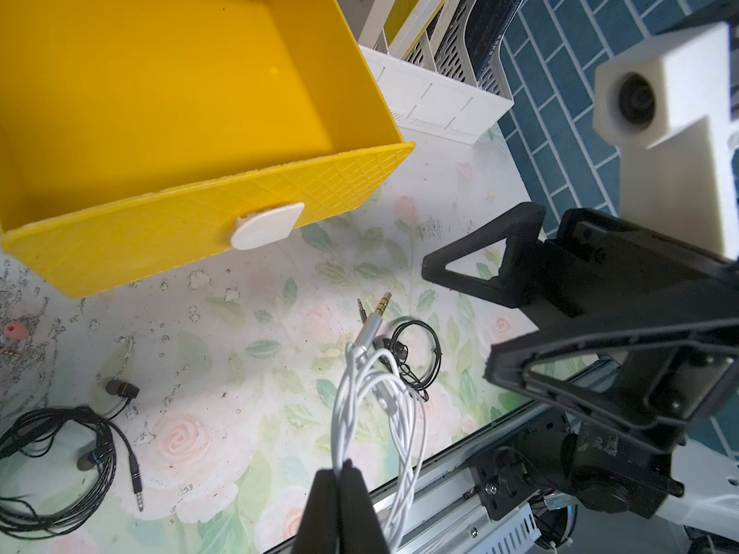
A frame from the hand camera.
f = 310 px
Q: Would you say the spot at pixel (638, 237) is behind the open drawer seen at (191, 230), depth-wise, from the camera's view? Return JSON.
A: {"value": true}
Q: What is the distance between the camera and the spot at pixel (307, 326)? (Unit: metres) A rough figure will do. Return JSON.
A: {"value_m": 0.34}
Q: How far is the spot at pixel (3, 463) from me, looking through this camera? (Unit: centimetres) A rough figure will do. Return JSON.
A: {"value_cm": 19}
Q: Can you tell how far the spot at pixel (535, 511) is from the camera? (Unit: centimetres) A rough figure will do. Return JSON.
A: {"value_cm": 42}
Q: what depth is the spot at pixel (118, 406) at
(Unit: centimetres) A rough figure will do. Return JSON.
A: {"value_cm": 23}
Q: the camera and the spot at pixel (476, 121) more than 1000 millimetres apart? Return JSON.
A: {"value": false}
